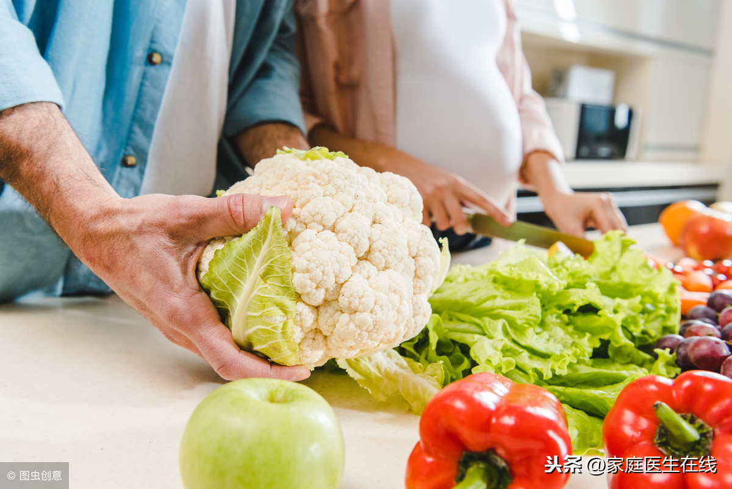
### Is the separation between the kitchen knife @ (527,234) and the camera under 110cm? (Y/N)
Y

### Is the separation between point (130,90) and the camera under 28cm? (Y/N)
N

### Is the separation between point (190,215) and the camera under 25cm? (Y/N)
N

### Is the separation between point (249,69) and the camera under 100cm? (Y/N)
Y

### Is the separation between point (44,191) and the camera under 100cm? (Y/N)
Y

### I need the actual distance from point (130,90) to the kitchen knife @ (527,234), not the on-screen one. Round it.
Around 49cm.

